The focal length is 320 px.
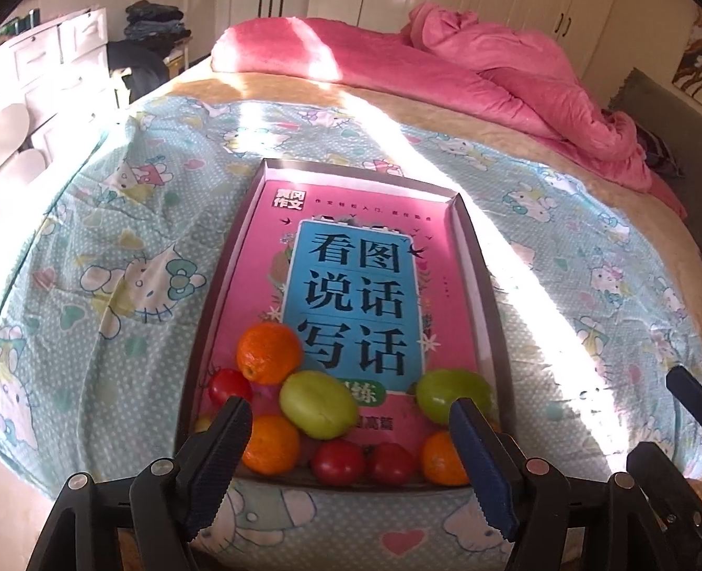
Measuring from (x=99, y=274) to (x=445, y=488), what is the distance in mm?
332

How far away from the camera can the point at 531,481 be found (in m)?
0.061

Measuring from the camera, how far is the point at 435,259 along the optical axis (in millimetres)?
315

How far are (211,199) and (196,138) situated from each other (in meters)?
0.142

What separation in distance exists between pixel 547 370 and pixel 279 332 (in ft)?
0.830

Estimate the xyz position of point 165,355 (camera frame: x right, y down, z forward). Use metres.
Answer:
(-0.137, 0.049, 0.206)

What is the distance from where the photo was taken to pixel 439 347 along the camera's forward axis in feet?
0.837

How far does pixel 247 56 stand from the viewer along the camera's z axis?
624 mm

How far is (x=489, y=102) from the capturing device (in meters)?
0.669

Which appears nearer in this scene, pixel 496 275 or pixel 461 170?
pixel 496 275

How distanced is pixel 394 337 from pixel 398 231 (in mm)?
125

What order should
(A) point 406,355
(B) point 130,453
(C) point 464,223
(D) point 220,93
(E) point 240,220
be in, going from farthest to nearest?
(D) point 220,93
(C) point 464,223
(E) point 240,220
(A) point 406,355
(B) point 130,453

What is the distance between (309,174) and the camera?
1.120 feet

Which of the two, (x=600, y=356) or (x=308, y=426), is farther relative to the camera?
(x=600, y=356)

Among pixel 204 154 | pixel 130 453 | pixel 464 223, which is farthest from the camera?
pixel 204 154

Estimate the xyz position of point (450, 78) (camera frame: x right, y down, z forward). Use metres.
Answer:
(0.246, -0.531, 0.667)

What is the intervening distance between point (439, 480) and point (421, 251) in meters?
0.216

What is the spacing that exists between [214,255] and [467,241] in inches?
9.72

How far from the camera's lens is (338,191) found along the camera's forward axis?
1.146 ft

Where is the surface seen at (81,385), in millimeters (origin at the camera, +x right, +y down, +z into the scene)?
(-205, 69, 171)

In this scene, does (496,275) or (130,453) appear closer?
(130,453)

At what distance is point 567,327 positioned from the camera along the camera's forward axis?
306 millimetres

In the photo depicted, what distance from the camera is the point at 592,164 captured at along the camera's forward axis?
0.718 m
